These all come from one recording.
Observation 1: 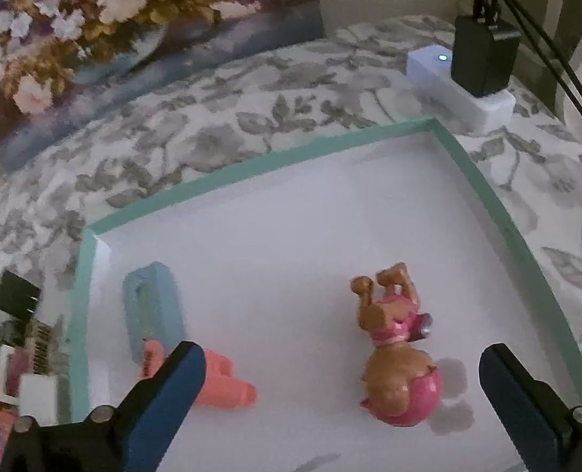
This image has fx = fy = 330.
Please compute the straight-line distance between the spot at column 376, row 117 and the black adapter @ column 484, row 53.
11.1 centimeters.
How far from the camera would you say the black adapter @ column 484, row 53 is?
19.0 centimeters.
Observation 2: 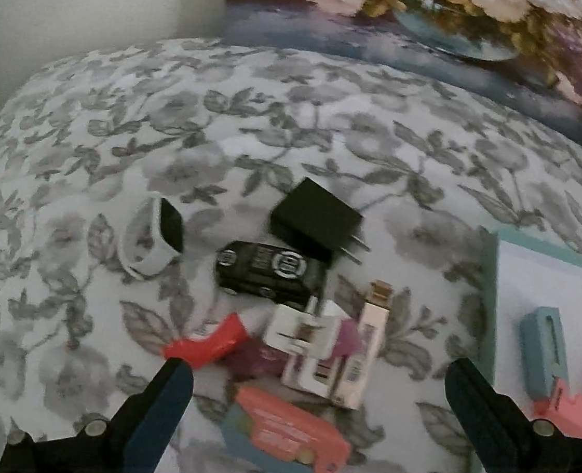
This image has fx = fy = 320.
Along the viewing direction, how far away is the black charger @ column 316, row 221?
20.5 centimeters.
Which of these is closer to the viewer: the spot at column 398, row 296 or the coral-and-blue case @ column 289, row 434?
The coral-and-blue case @ column 289, row 434.
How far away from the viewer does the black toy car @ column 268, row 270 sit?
18.7 centimeters.
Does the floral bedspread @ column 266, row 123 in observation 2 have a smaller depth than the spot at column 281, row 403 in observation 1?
Nope.
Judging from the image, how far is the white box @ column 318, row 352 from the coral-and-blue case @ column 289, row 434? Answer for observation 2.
4.9 centimeters.
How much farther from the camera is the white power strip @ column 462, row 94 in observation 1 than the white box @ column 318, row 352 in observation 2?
9.1 centimeters.
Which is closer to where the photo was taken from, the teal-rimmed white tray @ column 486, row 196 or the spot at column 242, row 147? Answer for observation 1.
The teal-rimmed white tray @ column 486, row 196.
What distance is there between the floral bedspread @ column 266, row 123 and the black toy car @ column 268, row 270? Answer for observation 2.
16.9 centimeters.
